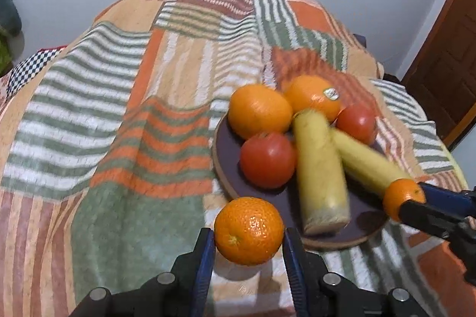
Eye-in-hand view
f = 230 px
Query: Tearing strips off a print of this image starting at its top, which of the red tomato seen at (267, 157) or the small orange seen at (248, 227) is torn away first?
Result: the red tomato
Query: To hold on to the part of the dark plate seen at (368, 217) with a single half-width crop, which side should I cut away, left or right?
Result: left
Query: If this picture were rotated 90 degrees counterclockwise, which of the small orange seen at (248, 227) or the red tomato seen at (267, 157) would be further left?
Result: the red tomato
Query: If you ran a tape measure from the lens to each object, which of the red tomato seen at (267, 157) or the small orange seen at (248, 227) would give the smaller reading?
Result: the small orange
